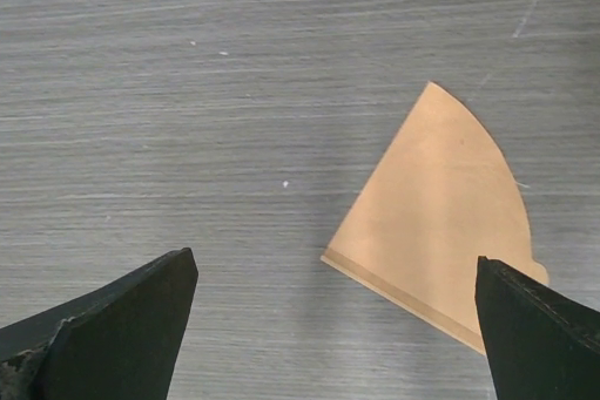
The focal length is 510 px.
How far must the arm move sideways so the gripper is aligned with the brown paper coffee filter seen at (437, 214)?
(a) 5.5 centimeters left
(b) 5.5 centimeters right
b
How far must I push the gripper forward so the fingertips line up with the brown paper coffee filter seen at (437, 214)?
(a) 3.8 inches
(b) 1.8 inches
a
